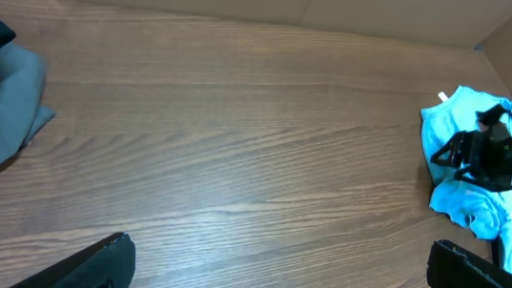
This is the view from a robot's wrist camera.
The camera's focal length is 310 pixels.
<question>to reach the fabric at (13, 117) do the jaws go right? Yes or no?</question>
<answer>No.</answer>
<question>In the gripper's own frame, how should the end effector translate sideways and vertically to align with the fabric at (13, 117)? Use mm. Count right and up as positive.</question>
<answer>-320, -63</answer>
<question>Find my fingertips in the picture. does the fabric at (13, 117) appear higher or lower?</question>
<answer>Higher.</answer>
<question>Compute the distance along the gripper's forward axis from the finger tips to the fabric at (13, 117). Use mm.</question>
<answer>267</answer>
